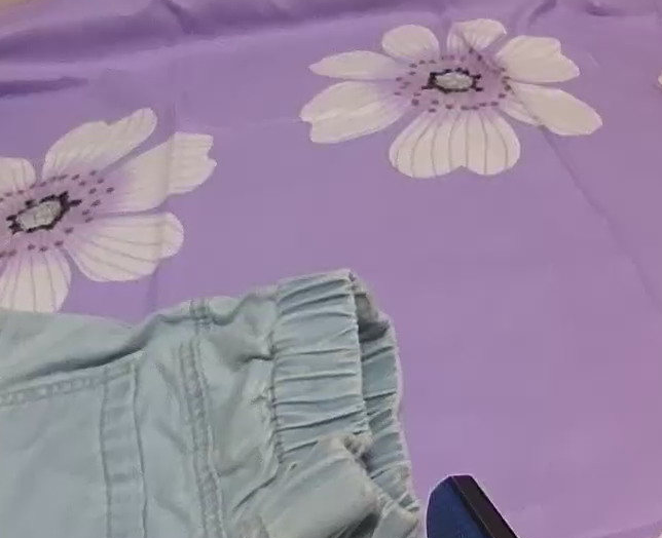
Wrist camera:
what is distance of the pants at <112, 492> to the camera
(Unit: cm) 20.5 cm, roughly.
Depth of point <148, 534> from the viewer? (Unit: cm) That's 19.2 cm.
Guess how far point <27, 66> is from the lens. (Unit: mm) I'd say 546 mm.
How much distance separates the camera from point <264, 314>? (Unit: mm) 231 mm or so.
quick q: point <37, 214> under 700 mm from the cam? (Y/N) Y
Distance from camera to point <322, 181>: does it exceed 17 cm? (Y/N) Y
